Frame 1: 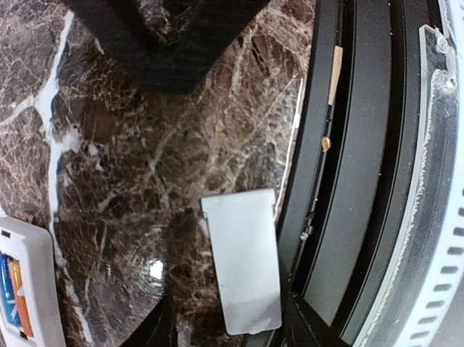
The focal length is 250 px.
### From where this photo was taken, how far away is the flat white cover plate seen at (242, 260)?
3.6 inches

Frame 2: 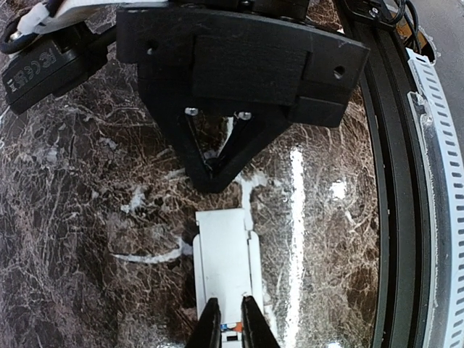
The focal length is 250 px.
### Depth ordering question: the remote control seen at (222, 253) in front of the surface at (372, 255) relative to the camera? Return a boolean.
true

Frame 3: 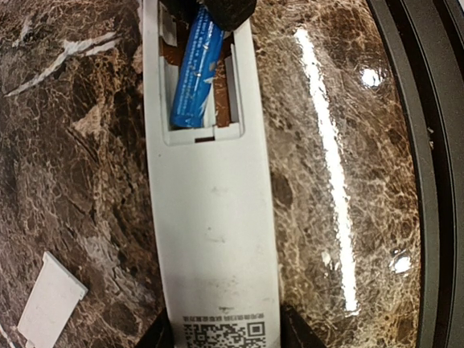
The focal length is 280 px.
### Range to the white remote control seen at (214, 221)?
3.0 inches

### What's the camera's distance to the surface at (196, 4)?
2.9 inches

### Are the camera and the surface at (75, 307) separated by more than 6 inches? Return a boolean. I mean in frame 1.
false

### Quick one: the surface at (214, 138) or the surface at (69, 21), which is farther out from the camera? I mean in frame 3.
the surface at (69, 21)

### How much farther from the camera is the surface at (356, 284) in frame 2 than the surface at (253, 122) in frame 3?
2.6 inches

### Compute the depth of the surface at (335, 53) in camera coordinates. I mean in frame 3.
3.7 inches

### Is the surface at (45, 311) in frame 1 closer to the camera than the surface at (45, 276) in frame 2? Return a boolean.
true

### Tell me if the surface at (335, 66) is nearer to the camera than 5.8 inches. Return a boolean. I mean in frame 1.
true

